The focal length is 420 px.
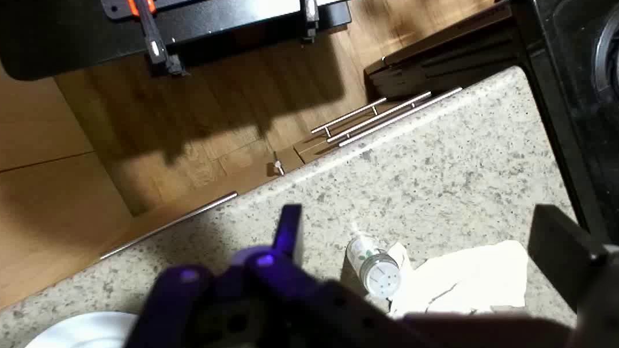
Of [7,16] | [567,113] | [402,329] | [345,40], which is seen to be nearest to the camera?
[402,329]

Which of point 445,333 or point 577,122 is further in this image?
point 577,122

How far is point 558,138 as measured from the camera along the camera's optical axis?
53.9 cm

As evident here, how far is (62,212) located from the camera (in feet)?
3.148

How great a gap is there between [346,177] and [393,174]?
62 millimetres

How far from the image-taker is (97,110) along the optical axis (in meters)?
1.242

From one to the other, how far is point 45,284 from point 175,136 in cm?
57.9

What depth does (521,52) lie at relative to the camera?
0.529m

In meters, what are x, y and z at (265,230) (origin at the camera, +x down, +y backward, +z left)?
(0.071, -0.534, 0.055)

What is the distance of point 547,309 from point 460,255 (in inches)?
6.95

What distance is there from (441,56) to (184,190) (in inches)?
34.47

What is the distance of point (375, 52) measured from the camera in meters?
1.328

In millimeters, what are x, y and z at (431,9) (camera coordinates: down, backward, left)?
(-528, -1331, -392)

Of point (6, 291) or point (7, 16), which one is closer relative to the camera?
point (7, 16)

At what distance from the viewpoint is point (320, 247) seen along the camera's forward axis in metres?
0.546

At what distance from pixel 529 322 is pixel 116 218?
1243 millimetres

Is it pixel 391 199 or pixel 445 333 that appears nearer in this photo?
pixel 445 333

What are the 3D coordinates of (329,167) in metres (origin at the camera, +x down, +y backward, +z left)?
(-0.009, -0.531, -0.026)

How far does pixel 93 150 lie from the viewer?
1.229 metres

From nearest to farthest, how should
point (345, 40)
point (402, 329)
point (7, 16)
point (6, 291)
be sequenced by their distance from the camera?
point (402, 329) < point (7, 16) < point (6, 291) < point (345, 40)

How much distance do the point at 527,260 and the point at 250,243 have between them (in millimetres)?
391

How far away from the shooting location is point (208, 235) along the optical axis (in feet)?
1.734

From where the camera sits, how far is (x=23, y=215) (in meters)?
0.837
